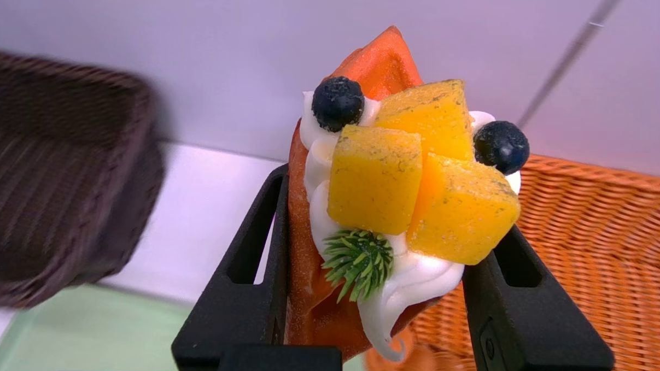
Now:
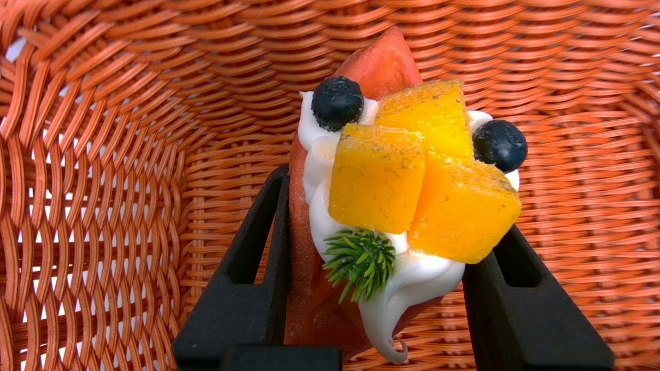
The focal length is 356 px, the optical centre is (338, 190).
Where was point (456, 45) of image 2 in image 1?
[587, 211]
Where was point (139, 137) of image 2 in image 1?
hidden
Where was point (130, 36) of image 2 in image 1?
hidden
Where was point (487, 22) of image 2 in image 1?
[605, 206]
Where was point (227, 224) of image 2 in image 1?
hidden
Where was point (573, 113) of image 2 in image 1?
[635, 262]
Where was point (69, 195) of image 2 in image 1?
hidden
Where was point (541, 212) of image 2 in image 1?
[613, 307]
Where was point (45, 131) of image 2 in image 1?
hidden
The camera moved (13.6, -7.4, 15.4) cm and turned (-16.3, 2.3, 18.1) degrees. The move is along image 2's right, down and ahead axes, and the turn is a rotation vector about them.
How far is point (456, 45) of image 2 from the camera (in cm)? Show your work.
In image 1: (587, 211)
Lens distortion: small
Without the rotation = (587, 211) rotated by (16.3, -2.3, -18.1) degrees = (557, 31)
Disparity in x = 557 - 456 = 101 px
Pixels from centre = 557 - 338 = 219 px
Depth = (focal length · move right - pixels from centre · move ahead) / disparity = (356 · 13.6 - 219 · 15.4) / 101 = (4841.6 - 3372.6) / 101 = 1469 / 101 = 14.5 cm
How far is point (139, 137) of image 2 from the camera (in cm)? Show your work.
In image 1: hidden, so can't triangulate
Depth by eye ≈ 15.8 cm
